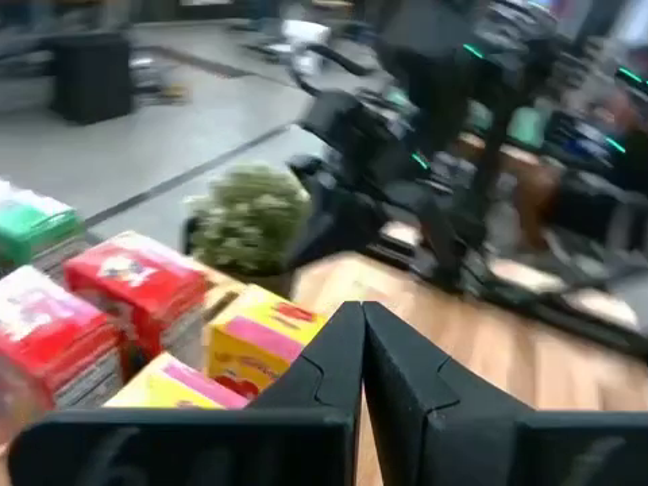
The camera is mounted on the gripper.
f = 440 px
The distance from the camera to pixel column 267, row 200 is 21 in.
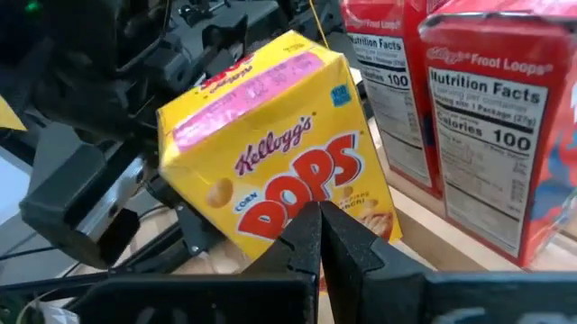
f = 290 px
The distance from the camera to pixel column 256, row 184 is 4 in.
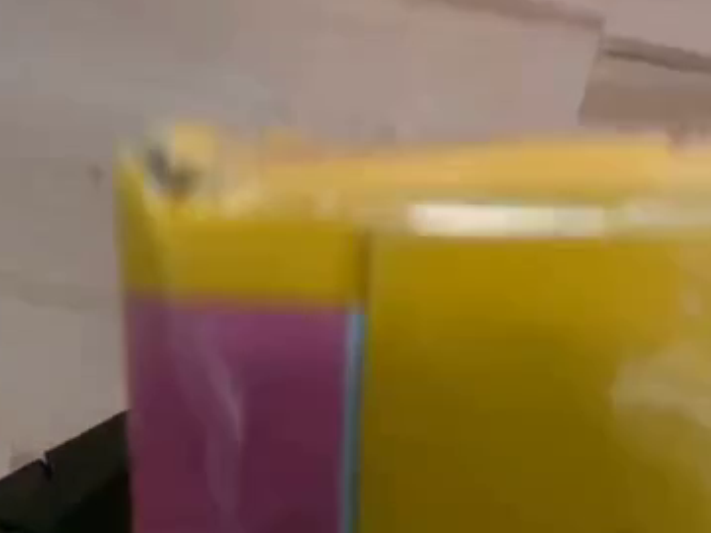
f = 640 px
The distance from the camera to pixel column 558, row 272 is 2 in.
